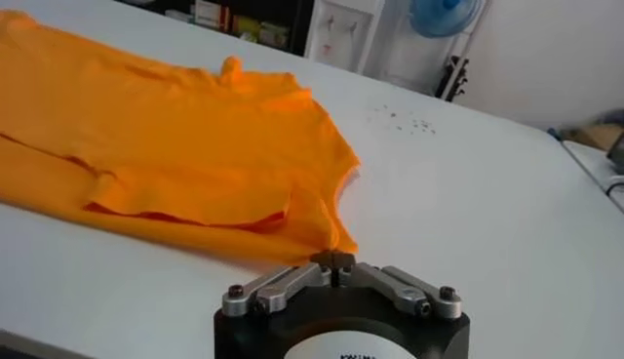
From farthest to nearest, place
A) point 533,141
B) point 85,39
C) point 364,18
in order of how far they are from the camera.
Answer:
point 364,18
point 533,141
point 85,39

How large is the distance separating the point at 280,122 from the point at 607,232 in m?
0.441

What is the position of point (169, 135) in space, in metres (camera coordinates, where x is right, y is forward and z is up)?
(-0.160, 0.351, 0.052)

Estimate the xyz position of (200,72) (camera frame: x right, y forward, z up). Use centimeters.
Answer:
(-16.5, 46.0, 15.8)

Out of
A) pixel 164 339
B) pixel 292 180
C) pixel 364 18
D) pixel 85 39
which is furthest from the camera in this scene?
pixel 364 18

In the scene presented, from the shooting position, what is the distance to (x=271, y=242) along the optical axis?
267 mm

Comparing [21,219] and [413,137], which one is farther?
[413,137]

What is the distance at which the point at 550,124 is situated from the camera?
6.116 feet

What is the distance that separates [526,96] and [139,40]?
1963mm

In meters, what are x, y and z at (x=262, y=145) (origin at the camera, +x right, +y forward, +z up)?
(-0.061, 0.375, 0.043)

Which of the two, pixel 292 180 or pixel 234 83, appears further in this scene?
pixel 234 83

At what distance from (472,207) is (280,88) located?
12.21 inches

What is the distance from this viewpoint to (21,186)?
25.2cm

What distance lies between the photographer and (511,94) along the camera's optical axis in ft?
5.932

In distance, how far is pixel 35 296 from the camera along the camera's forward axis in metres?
0.195

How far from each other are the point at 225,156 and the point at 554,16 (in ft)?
6.340

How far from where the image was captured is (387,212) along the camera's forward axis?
0.337 metres

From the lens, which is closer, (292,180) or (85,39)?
(292,180)

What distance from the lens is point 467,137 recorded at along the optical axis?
53.7 cm

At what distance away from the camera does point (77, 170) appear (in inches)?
11.09

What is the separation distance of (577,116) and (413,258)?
211.0cm

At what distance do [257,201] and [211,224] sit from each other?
0.157 feet

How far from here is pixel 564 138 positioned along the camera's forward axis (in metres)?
1.813
